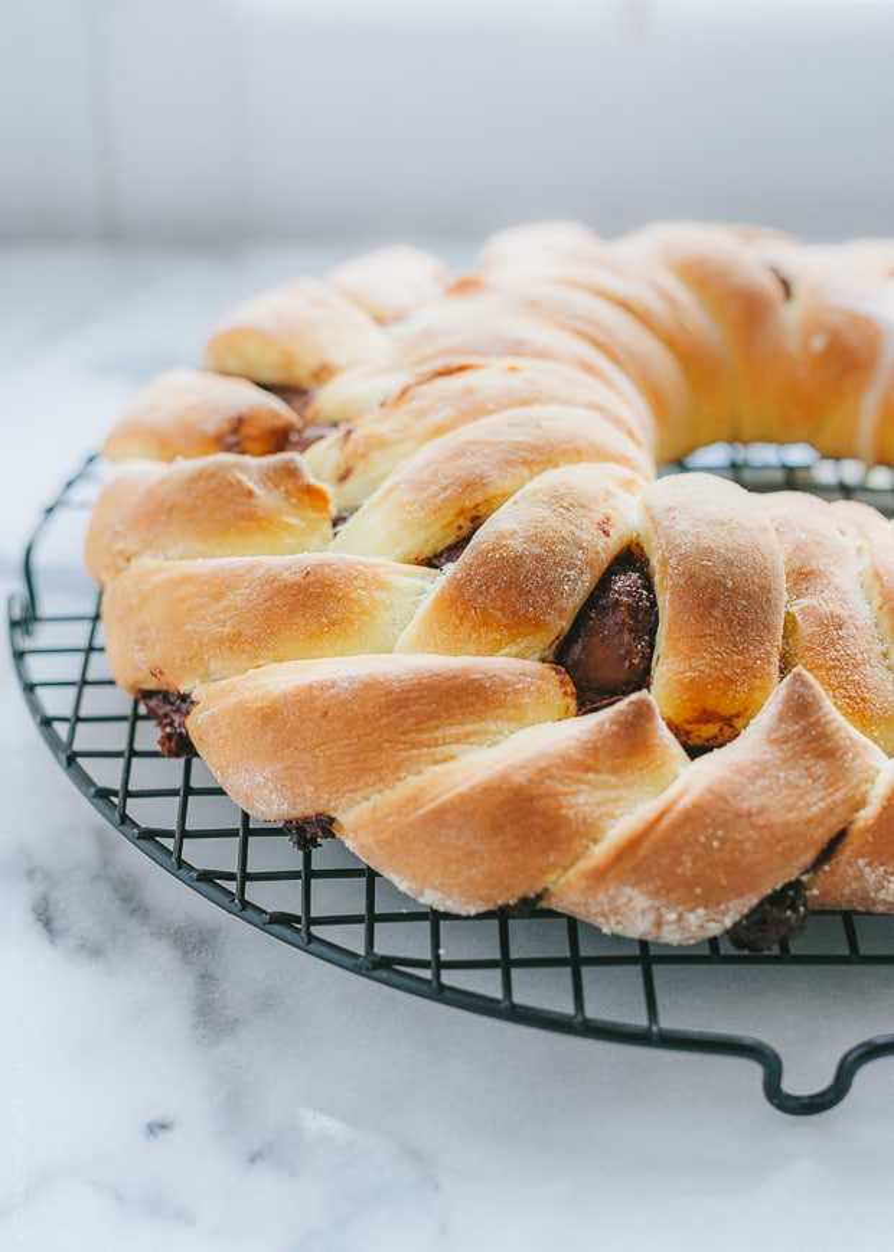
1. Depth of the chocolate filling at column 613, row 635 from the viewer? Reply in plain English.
Approximately 48 cm.
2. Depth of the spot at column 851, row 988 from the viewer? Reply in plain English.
Approximately 47 cm.
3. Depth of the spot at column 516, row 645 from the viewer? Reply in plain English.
Approximately 48 cm.
